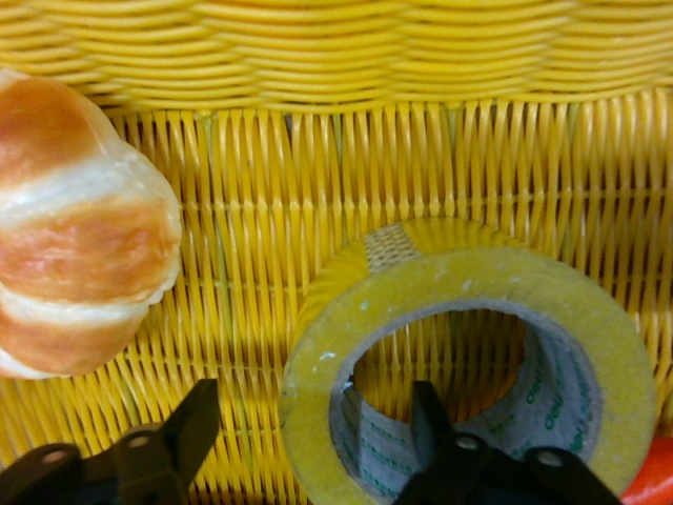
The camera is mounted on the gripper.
- Starting at the camera, which would the arm touch after the longer straight move, the croissant seen at (x=78, y=225) or the tape seen at (x=468, y=362)?
- The tape.
- Suppose the tape seen at (x=468, y=362) is to be moved into the croissant seen at (x=78, y=225)'s column of the photo. Is the needed shift toward the left?
- Yes.
- After a horizontal flip (left swapped with right), which half of the image would the croissant seen at (x=78, y=225) be in, left or right?
- Right.
- With respect to the tape seen at (x=468, y=362), does a leftward slide of the gripper in the camera image move it toward it or away from it?
- Away from it.
